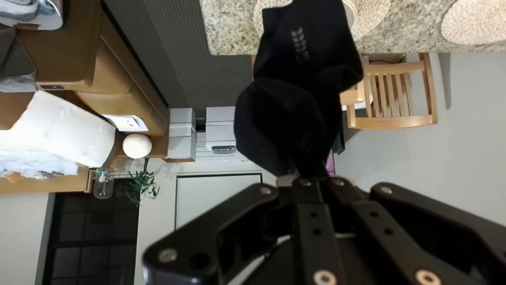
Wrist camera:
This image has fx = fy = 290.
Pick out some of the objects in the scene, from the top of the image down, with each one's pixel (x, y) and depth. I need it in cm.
1. round woven placemat: [467, 22], 88.9 cm
2. brown leather sofa: [87, 57], 174.6 cm
3. wooden chair: [385, 88], 164.2 cm
4. white storage box: [219, 123], 371.5 cm
5. white storage box: [182, 142], 364.8 cm
6. white round lamp: [135, 146], 320.0 cm
7. green potted plant: [142, 183], 362.2 cm
8. whiteboard: [195, 196], 402.4 cm

